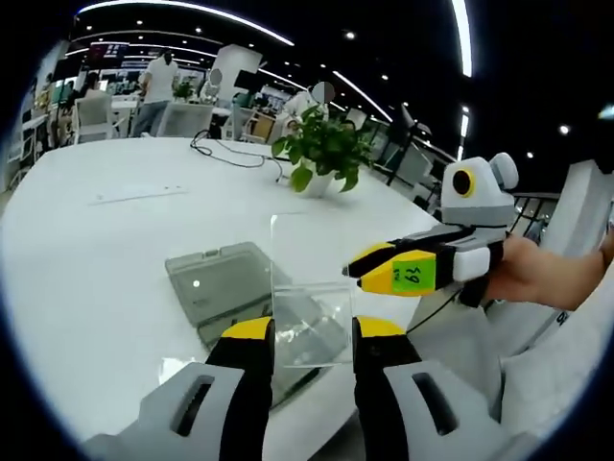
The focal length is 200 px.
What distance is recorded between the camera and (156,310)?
0.195 m

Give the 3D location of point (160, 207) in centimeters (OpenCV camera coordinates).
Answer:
(-33.6, -4.7, 35.8)

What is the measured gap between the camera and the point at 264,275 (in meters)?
0.308

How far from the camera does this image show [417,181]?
16.584ft

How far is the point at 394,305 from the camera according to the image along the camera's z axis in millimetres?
395

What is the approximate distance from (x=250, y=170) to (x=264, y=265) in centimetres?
53.0

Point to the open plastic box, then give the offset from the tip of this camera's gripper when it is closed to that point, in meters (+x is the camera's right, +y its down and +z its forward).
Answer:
(216, 282), offset (-0.138, 0.017, 0.142)

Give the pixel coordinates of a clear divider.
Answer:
[309, 279]

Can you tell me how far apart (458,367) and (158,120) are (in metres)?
2.604

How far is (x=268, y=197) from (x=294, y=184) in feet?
0.360

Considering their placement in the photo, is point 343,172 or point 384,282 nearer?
point 384,282

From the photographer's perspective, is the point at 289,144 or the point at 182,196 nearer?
the point at 182,196

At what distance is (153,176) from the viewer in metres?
0.441

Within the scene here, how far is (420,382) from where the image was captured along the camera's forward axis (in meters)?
0.048

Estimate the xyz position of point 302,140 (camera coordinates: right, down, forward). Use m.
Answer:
(-0.029, -0.295, 0.630)

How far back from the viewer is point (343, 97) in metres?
4.663

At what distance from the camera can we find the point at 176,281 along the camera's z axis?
0.727 feet

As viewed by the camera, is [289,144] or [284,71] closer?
[289,144]

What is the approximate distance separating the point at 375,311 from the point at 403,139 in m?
2.030
